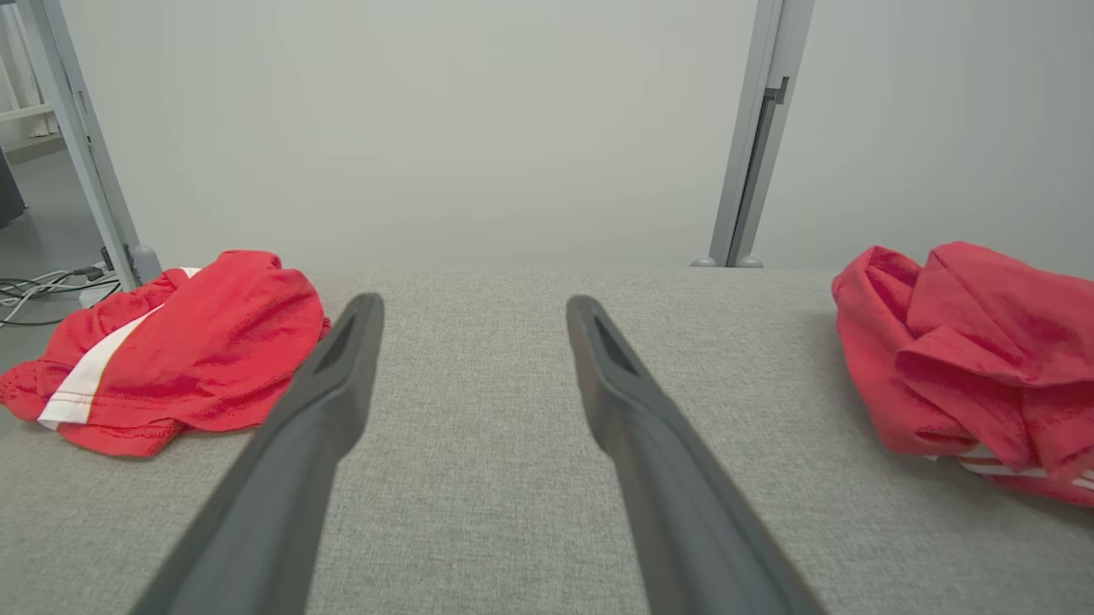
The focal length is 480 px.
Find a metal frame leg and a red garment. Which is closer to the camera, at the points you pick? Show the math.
Metal frame leg: at (67, 105), depth ~ 77.6 cm
Red garment: at (166, 348), depth ~ 29.2 cm
Compare the depths: 29.2 < 77.6
Closer: red garment
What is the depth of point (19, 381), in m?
0.298
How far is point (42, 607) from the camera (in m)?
0.191
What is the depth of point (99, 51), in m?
0.684
